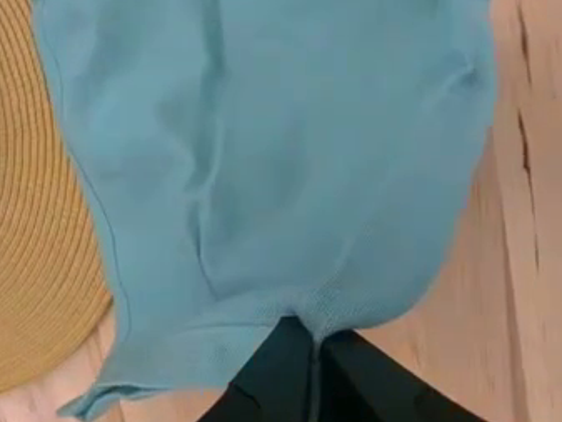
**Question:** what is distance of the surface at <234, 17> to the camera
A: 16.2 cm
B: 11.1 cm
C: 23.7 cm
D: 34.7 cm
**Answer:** C

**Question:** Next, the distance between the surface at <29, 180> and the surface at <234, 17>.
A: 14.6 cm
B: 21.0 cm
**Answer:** A

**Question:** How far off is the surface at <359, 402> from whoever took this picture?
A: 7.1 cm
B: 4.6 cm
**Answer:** A

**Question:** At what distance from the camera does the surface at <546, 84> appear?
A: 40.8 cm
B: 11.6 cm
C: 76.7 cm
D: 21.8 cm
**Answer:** D

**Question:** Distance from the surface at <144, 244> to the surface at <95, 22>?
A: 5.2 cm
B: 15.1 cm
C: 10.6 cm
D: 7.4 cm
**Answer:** C

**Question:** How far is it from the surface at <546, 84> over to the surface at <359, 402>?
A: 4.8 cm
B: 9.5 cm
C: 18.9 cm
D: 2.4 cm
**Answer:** C

